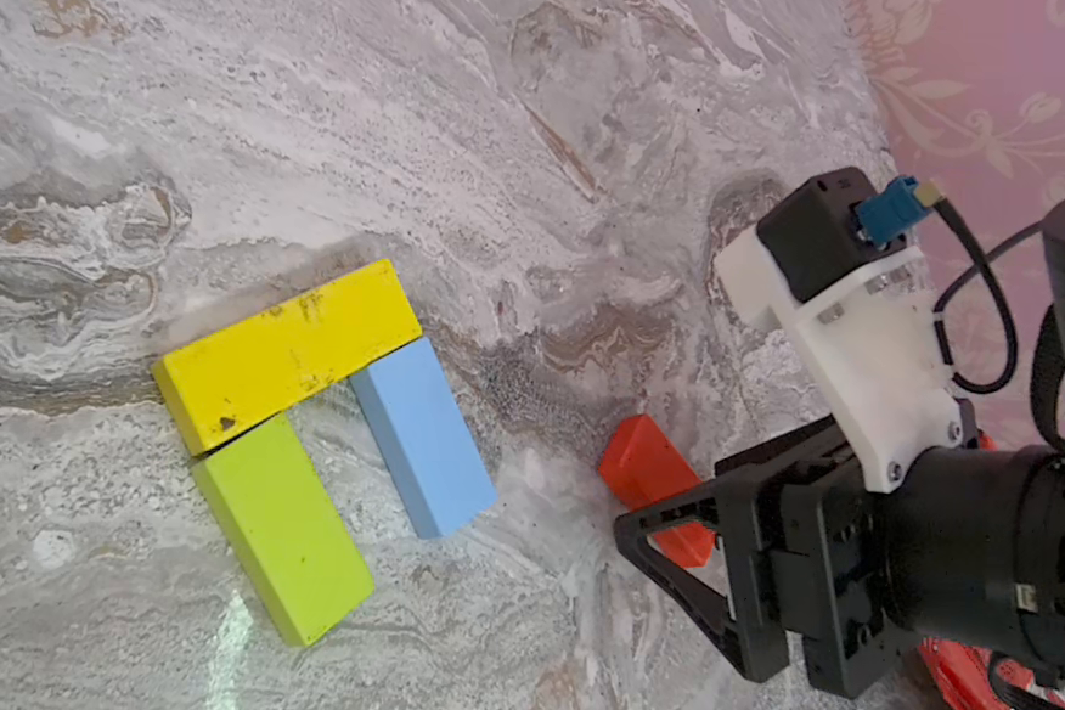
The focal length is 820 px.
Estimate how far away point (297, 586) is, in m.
0.243
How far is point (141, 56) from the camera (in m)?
0.265
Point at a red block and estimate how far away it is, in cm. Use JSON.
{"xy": [643, 469], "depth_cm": 33.8}
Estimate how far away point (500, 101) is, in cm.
35.4
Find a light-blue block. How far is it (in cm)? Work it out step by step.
Pixel: (416, 420)
Endpoints: (387, 355), (462, 524)
Apparent span = √((462 - 387)² + (524 - 355)²) = 185 px
Actual span ≈ 6.0 cm
Depth = focal length × actual span / apparent span = 820 × 6.0 / 185 = 26.6 cm
